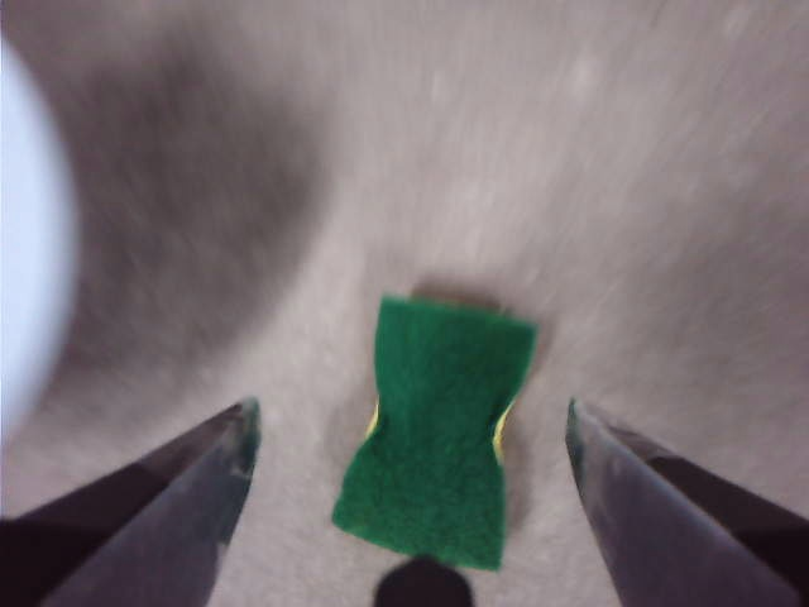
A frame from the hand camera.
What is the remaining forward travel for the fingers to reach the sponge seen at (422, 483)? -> 0.067 m
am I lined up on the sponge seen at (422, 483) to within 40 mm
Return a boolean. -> false
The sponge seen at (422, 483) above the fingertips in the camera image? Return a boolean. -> false
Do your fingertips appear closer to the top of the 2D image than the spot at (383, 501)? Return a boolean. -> true
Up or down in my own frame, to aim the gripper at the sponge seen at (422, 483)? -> down
